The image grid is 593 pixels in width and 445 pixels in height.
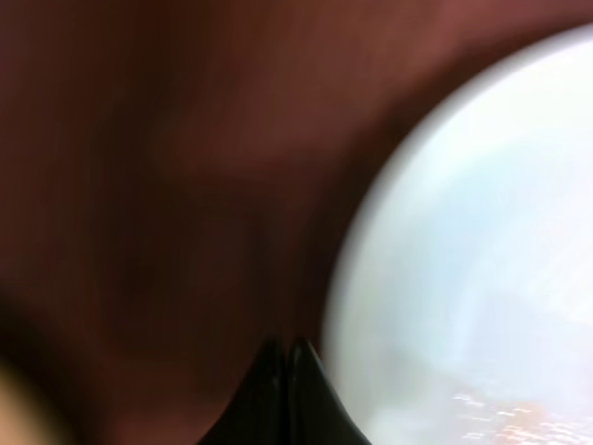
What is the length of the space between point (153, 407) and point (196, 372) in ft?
0.06

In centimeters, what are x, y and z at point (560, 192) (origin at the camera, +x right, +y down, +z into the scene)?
(7.7, -0.9, 12.5)

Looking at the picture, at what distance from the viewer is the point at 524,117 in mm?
123

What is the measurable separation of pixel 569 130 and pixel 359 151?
0.06 metres

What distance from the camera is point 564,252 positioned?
12.5cm

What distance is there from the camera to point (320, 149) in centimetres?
14.0

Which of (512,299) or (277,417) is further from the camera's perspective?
(512,299)

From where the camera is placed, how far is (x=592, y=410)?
0.412 feet

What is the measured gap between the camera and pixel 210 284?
0.14 metres

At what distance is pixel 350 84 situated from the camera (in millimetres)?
144

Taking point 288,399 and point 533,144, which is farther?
point 533,144

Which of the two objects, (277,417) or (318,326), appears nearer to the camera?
(277,417)

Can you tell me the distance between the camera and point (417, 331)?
0.386 feet

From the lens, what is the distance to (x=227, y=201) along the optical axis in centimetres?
14.3

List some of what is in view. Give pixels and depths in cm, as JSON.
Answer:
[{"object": "pale mint-blue round plate", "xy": [516, 233], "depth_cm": 12.3}]

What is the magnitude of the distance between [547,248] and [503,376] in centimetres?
3.9

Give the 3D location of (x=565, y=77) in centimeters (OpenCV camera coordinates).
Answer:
(7.8, -4.2, 12.4)

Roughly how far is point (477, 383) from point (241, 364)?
7.1cm
